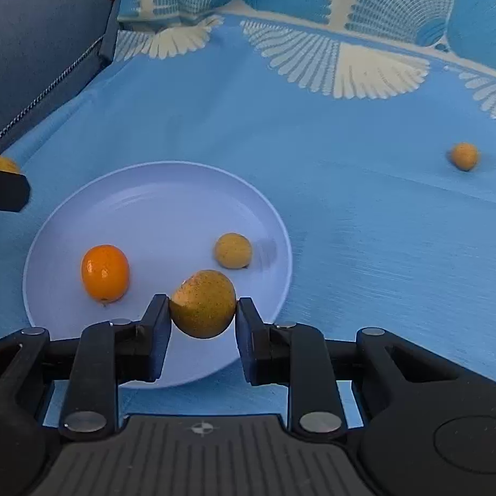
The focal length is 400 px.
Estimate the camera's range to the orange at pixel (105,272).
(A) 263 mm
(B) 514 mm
A
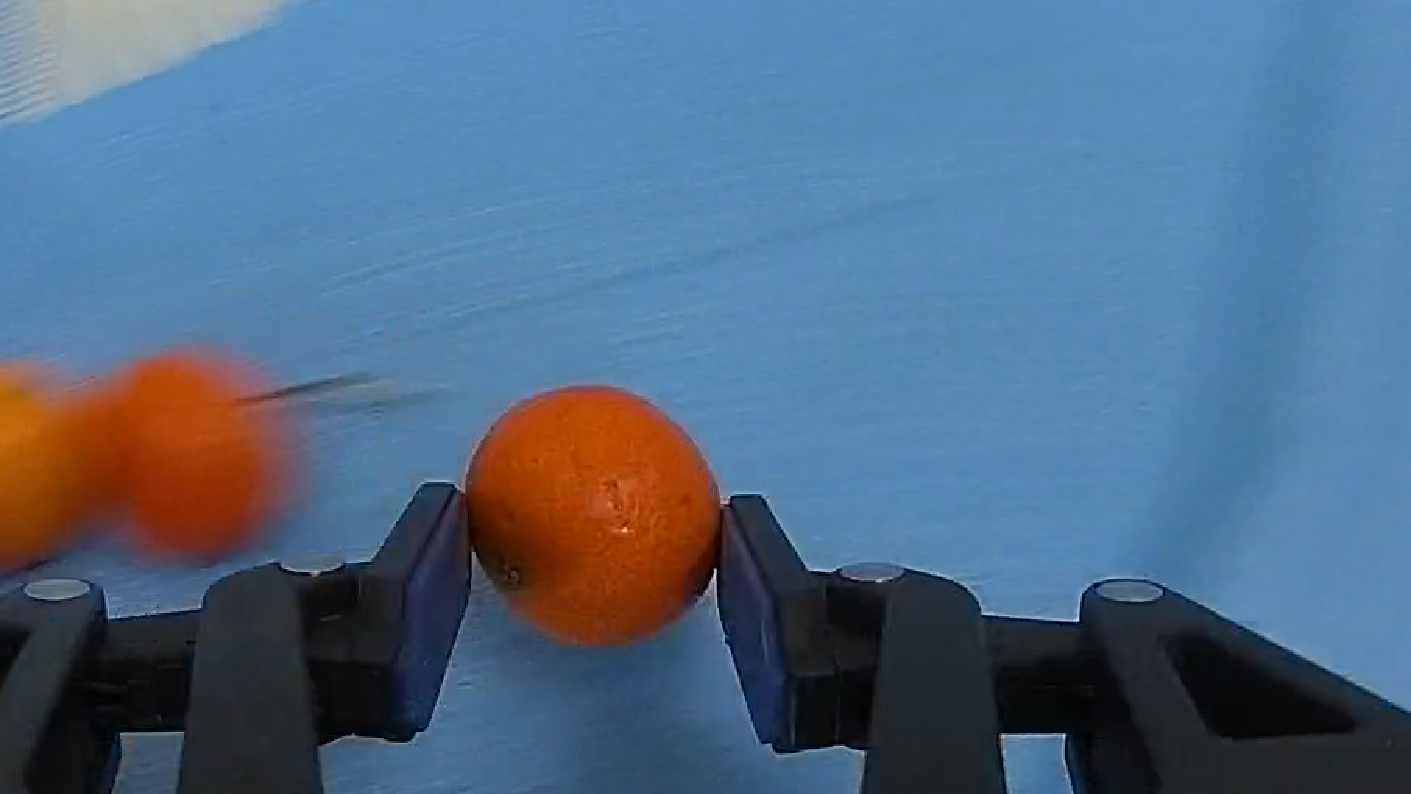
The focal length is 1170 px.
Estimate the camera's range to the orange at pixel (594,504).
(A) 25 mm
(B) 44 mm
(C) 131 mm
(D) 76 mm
C
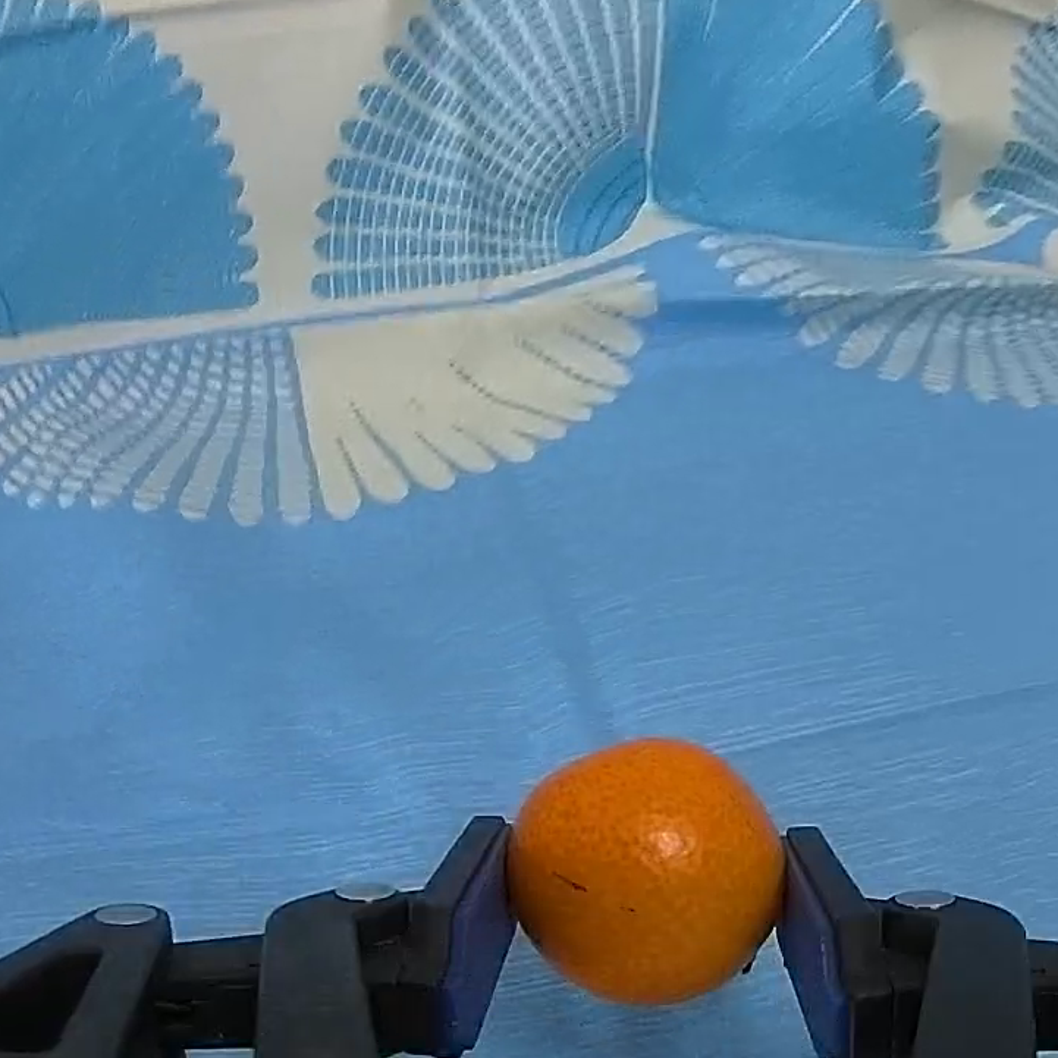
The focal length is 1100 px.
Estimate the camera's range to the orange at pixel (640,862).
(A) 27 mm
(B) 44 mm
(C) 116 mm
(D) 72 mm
C
